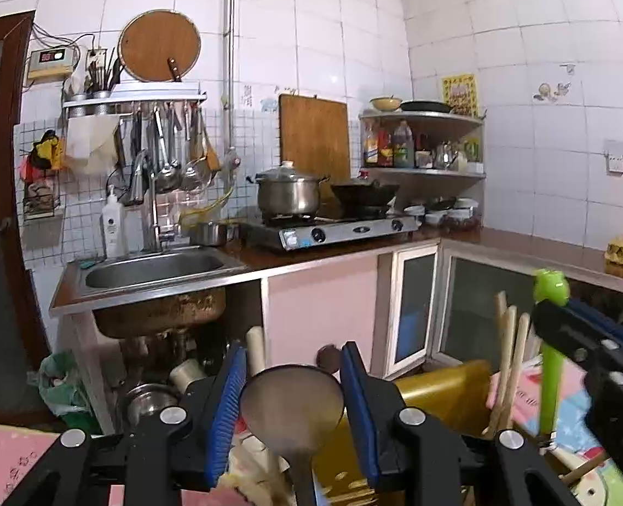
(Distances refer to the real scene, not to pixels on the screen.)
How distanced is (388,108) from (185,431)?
192.4 centimetres

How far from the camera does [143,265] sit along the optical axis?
41.66 inches

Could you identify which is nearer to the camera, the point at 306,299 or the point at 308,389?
the point at 308,389

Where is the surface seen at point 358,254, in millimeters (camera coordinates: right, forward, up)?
(166, 1181, -5)

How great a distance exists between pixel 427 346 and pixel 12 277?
6.315 ft

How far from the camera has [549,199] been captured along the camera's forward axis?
1.466 meters

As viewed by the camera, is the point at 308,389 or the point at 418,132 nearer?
the point at 308,389

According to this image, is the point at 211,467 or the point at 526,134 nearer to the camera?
the point at 211,467

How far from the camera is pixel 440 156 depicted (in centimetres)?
171.4

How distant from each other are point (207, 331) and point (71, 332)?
0.693 m

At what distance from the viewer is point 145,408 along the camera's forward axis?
96.1 centimetres

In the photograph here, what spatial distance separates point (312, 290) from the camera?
1149mm

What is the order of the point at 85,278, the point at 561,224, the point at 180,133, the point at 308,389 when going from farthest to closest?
the point at 561,224
the point at 180,133
the point at 85,278
the point at 308,389

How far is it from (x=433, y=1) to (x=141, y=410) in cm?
278.9

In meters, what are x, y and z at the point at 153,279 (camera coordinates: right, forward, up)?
(-0.466, 0.918, -0.076)

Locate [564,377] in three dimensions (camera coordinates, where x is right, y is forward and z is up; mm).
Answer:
(351, 344, -163)

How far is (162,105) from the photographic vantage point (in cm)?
116.7

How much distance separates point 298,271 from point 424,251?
641 millimetres

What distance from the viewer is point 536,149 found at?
1481 mm

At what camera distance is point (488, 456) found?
65 millimetres

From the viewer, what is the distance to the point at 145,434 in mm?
66

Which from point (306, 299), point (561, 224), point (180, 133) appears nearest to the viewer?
point (306, 299)

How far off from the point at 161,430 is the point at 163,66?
4.899ft
